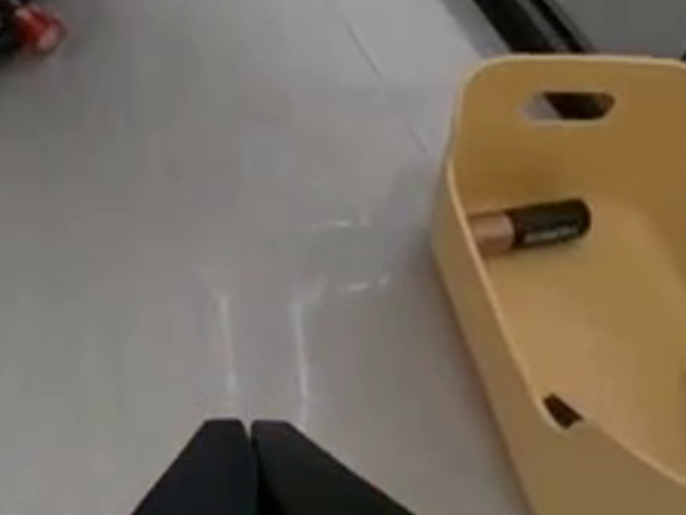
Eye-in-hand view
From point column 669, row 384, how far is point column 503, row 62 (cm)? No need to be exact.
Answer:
I'd say 11 centimetres.
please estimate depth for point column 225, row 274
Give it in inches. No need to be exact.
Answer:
Roughly 13 inches.
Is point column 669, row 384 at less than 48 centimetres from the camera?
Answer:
Yes
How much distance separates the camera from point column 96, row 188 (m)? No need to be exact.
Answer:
About 0.33 metres.
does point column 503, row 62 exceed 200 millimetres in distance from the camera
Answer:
Yes
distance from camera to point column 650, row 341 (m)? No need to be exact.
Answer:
About 0.35 metres from the camera.
